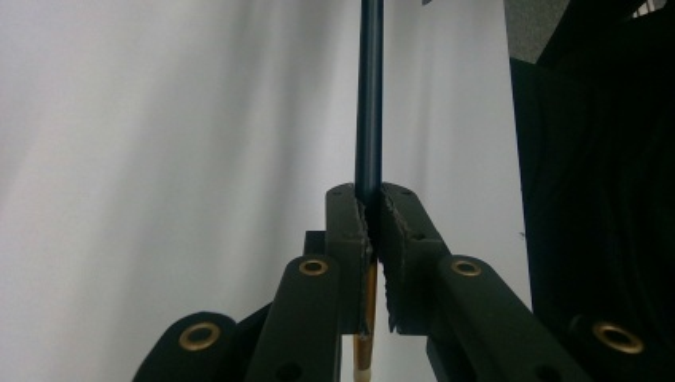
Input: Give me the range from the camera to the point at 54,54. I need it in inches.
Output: 7.9in.
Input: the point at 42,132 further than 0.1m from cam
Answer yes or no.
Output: Yes.
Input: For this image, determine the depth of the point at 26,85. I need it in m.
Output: 0.194m.
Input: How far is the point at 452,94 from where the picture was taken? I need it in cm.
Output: 21.1cm.
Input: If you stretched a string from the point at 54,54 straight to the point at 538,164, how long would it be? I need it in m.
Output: 0.354m.
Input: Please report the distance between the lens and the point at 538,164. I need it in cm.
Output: 29.4cm.
